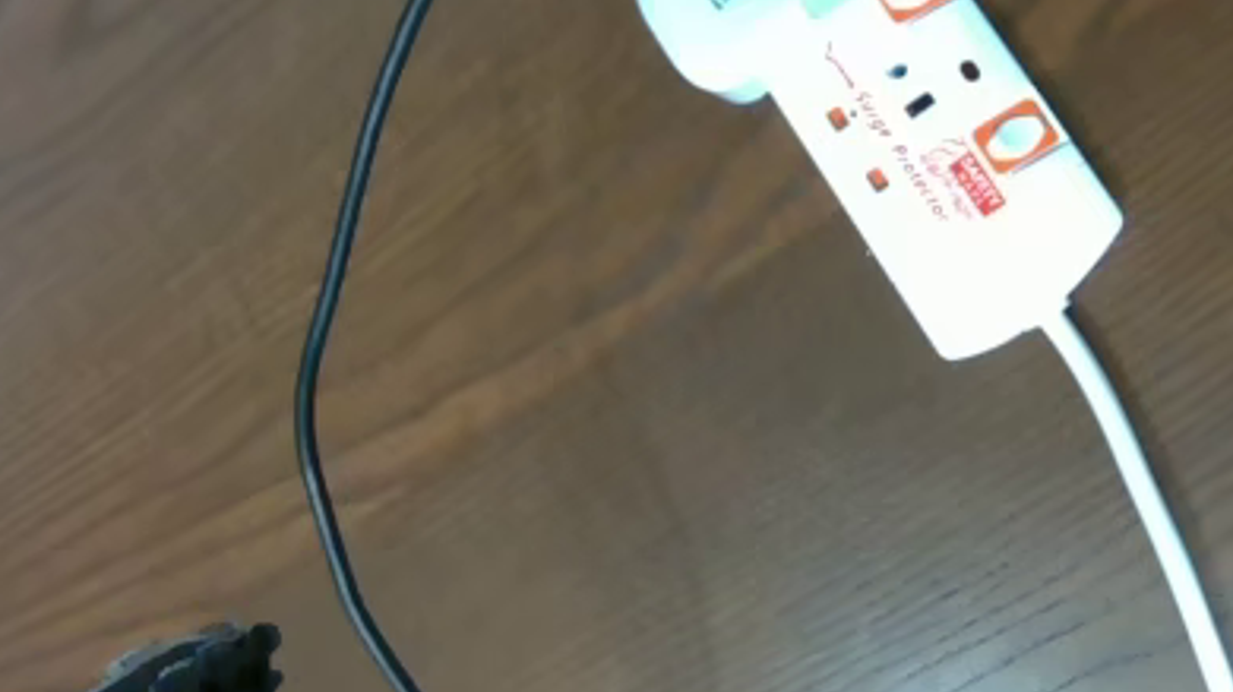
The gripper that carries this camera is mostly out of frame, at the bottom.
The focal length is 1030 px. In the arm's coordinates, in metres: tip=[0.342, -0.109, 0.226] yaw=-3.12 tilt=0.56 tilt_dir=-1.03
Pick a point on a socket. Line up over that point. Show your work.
Socket: at (921, 134)
Spot straight below the gripper: (975, 453)
Error right in the image ≈ -0.012 m
Error up in the image ≈ 0.096 m
Image right, in the arm's axes = (cos(yaw), sin(yaw)) = (cos(-3.12), sin(-3.12)) = (-1.000, -0.022)
Image up, in the arm's axes = (-sin(yaw), cos(yaw)) = (0.022, -1.000)
Move = error right × image right + error up × image up = -0.012 × (-1.000, -0.022) + 0.096 × (0.022, -1.000) = (0.014, -0.096) m
Goal = tip + move = (0.342, -0.109) + (0.014, -0.096) = (0.356, -0.205) m
Distance to move = √(0.014² + (-0.096)²) = 0.097 m
Lined up already (within 0.02 m)? 0.097 ≥ 0.02, so no
